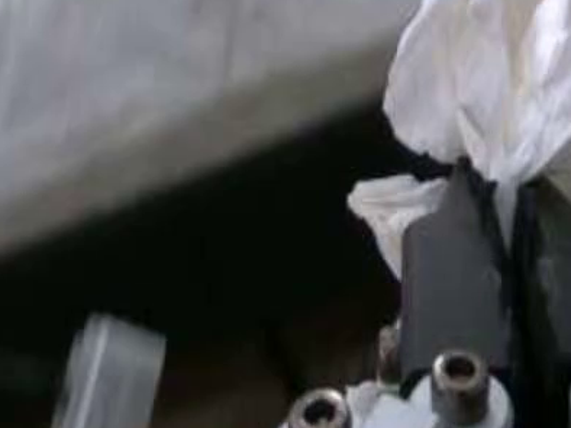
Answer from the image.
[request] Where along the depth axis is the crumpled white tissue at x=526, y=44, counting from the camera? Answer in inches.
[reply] around 5 inches
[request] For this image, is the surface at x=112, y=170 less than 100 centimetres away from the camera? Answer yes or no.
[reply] yes
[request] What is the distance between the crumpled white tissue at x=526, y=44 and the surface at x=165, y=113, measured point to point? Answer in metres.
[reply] around 0.53 metres
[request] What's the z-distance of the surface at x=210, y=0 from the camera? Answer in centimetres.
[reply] around 58 centimetres
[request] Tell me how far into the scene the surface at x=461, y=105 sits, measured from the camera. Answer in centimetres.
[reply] around 13 centimetres
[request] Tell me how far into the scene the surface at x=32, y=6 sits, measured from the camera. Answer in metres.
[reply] around 0.66 metres
